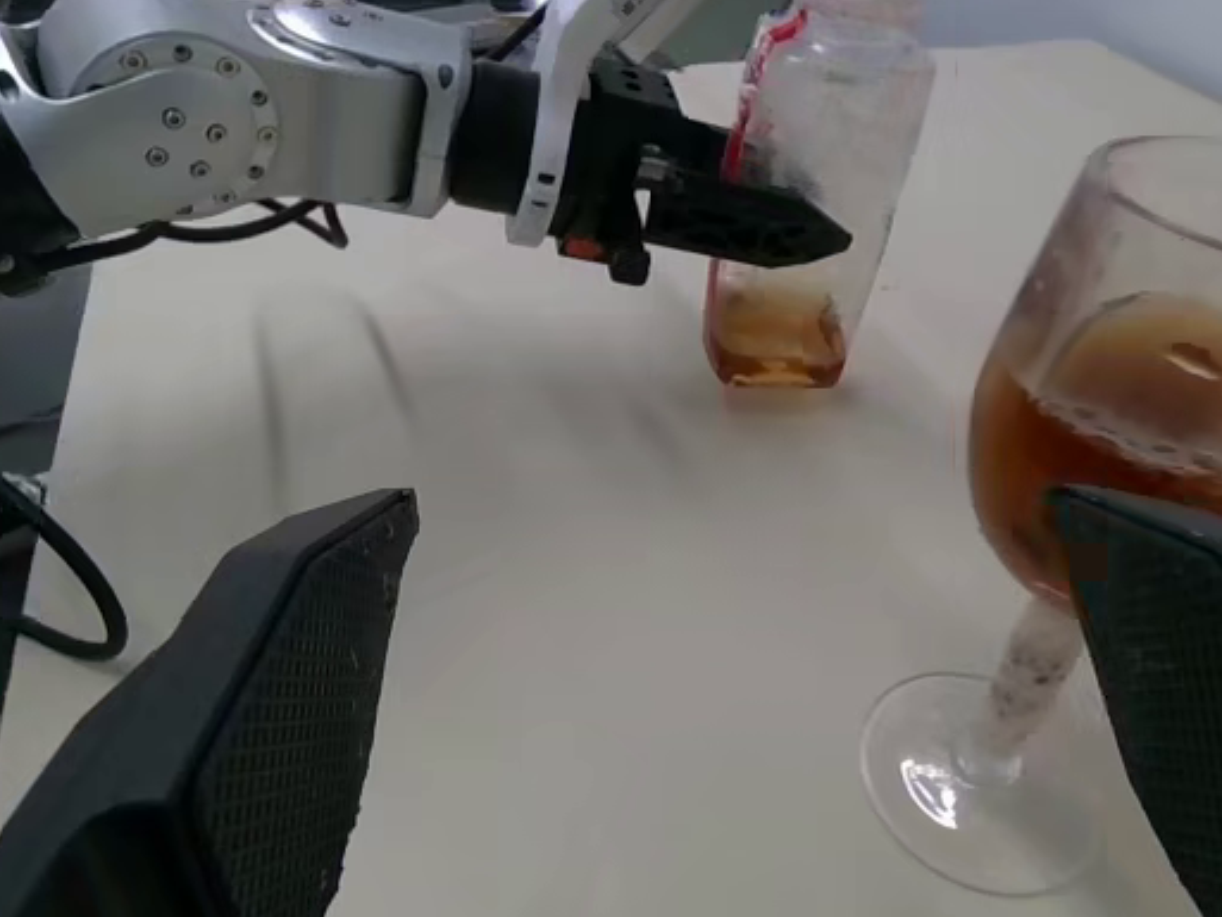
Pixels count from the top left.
What does the little amber drink measure across? 2.2 inches
From where this photo was taken, how far away is the little amber drink? 15.2 inches
